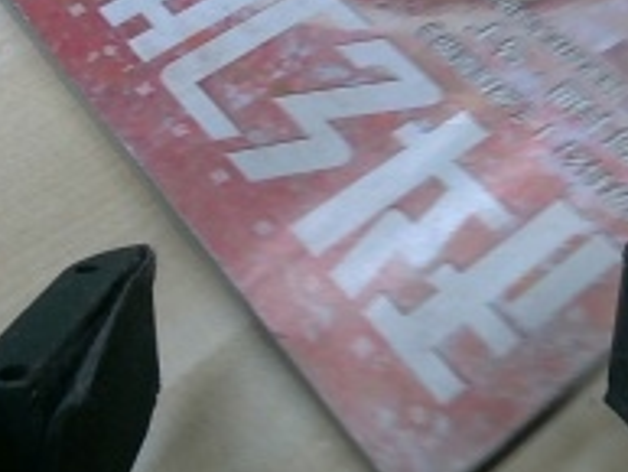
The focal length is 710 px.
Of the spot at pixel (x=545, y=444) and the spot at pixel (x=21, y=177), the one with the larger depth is the spot at pixel (x=21, y=177).
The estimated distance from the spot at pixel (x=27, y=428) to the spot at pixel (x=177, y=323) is 0.059 m.
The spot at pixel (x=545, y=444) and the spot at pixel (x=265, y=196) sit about 0.065 m from each other.
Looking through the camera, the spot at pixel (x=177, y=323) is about 0.123 m away.
